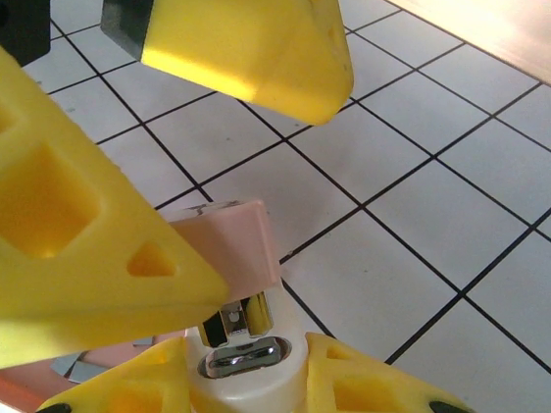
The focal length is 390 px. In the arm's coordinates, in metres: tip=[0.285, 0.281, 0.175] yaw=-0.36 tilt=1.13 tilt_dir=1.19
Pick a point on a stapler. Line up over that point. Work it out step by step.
Stapler: pixel (247, 402)
Going straight down, the gripper lands at: (245, 363)
Error right in the image ≈ -0.002 m
Error up in the image ≈ -0.015 m
Image right, in the arm's axes = (cos(yaw), sin(yaw)) = (cos(-0.36), sin(-0.36)) = (0.936, -0.352)
Image up, in the arm's axes = (-sin(yaw), cos(yaw)) = (0.352, 0.936)
Move = error right × image right + error up × image up = -0.002 × (0.936, -0.352) + (-0.015) × (0.352, 0.936) = (-0.007, -0.013) m
Target = tip + move = (0.285, 0.281) + (-0.007, -0.013) = (0.278, 0.268) m
Length of the move = √((-0.007)² + (-0.013)²) = 0.015 m
Lined up to begin with (within 0.02 m)? 0.015 < 0.02, so yes
